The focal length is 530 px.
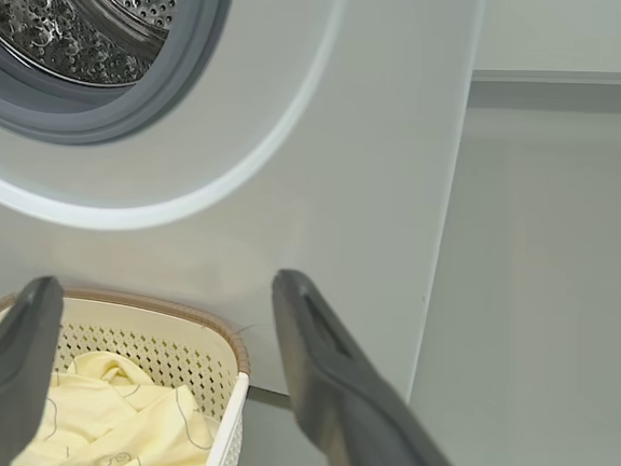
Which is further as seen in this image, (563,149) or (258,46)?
(563,149)

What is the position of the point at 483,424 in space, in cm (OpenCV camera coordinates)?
(16.6, 19.0, 57.1)

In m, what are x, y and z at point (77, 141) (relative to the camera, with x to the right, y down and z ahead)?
(-0.197, -0.080, 0.426)

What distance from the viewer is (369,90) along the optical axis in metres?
0.329

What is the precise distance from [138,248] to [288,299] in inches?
15.15

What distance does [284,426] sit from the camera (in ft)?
1.833

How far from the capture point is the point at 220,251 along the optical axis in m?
0.437

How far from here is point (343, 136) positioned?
0.350m

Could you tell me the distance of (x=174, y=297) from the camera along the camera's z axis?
49.1 cm

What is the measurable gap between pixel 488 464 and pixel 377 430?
1.702 feet

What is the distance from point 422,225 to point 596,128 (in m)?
0.737

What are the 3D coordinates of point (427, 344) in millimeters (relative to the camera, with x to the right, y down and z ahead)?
(127, 127, 646)

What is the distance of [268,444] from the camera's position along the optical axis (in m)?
0.543

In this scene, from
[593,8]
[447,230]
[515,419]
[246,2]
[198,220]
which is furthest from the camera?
[593,8]

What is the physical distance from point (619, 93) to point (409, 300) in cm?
83.9

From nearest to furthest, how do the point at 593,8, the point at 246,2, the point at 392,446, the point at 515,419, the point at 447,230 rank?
the point at 392,446
the point at 246,2
the point at 515,419
the point at 447,230
the point at 593,8

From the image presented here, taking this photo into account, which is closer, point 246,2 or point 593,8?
point 246,2

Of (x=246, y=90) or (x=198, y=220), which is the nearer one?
(x=246, y=90)

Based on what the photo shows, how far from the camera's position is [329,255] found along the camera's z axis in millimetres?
415

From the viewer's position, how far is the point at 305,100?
0.342 meters

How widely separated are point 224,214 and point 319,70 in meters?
0.135

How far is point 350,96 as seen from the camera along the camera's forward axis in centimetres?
33.3

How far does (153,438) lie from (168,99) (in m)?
0.286
